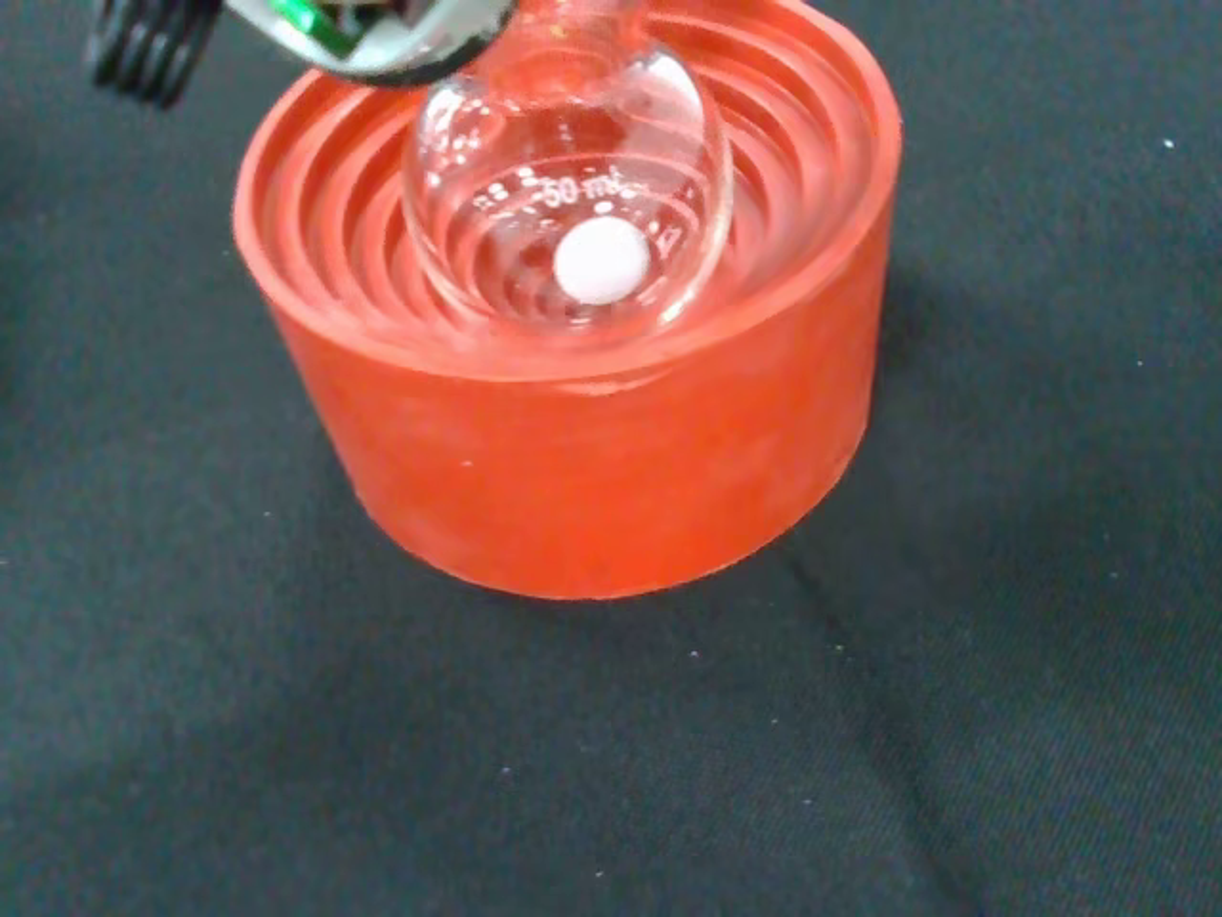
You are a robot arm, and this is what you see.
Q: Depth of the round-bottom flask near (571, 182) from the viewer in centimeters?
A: 15.6 centimetres
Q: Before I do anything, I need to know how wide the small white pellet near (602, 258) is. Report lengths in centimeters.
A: 1.3 centimetres
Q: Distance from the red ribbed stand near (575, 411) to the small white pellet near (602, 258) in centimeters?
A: 2.4 centimetres
